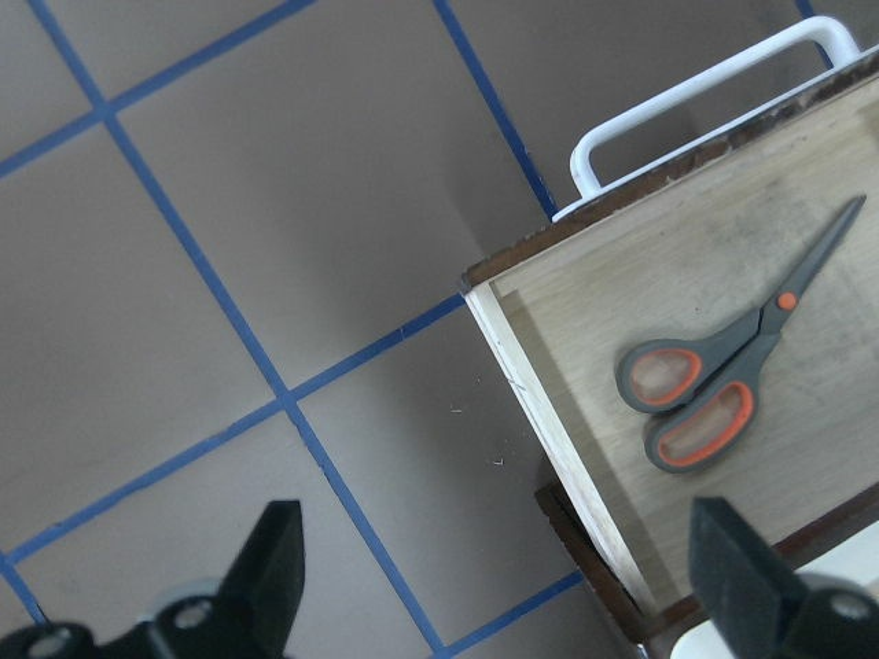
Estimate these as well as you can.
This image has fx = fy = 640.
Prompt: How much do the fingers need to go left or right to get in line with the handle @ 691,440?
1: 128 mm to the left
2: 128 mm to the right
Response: 2

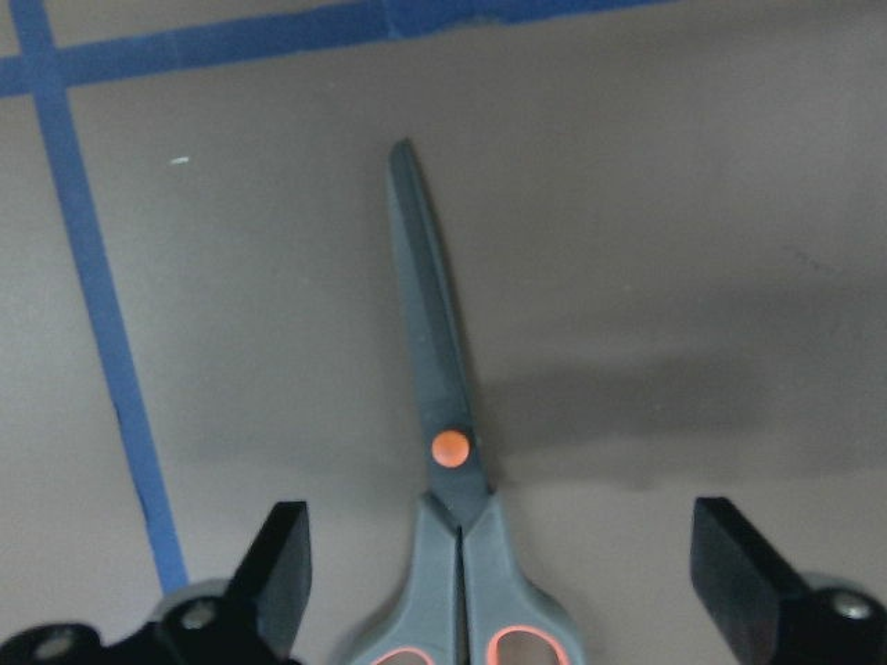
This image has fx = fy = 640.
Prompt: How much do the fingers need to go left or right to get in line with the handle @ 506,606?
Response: 4 mm to the right

